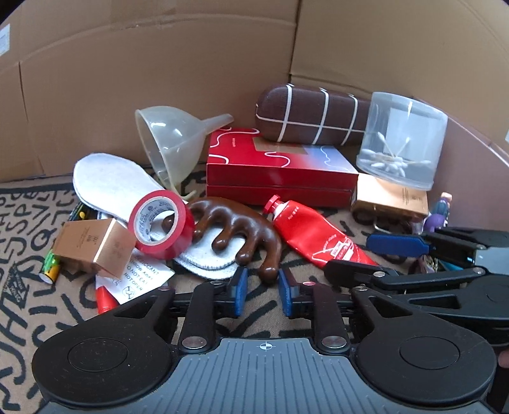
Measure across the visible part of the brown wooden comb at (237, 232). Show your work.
Actual span ≈ 8.5 cm
Endpoints: (189, 205), (281, 258)
Span in pixels = √((281 - 189)² + (258 - 205)²) = 106 px
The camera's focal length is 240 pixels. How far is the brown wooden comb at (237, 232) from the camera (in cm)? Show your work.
Depth = focal length · actual span / span in pixels = 240 · 8.5 / 106 = 19.2 cm
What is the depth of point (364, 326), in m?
0.074
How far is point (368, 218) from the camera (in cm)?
23.4
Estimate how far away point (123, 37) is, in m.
0.160
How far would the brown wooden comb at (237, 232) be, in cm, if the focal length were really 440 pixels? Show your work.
Depth = focal length · actual span / span in pixels = 440 · 8.5 / 106 = 35.3 cm
